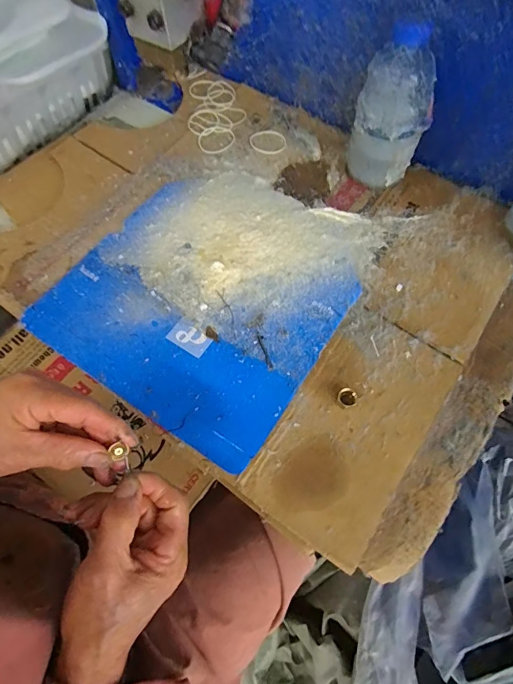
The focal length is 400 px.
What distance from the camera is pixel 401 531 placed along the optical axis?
0.36 metres

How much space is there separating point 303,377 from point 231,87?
48.3 cm

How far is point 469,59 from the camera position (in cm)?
44.4

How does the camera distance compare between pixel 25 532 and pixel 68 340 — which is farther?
pixel 68 340

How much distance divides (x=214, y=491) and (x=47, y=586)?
221 mm

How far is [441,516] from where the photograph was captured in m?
0.37

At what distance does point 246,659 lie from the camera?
1.380ft

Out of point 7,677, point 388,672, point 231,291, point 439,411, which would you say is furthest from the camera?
point 388,672

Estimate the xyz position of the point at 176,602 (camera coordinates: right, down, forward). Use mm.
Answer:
(-79, 259, 393)

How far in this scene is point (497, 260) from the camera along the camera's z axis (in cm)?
48.1

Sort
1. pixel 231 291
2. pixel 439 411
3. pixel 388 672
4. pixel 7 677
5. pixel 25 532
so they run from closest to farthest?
pixel 7 677
pixel 25 532
pixel 439 411
pixel 231 291
pixel 388 672

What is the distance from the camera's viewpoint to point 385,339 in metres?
0.43

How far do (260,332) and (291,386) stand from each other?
7.1cm

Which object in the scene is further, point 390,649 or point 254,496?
point 390,649

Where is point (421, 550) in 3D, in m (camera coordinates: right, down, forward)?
(0.150, 0.191, 0.362)

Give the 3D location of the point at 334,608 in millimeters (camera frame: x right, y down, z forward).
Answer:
(136, 464, 689)

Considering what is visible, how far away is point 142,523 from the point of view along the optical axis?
29.5cm

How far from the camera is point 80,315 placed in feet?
1.45

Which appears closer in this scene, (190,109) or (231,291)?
(231,291)

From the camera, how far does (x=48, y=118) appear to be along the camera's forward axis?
60.5cm

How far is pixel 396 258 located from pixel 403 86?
18.3 cm

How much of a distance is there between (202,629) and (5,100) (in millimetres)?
640

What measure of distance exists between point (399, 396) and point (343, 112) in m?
0.42
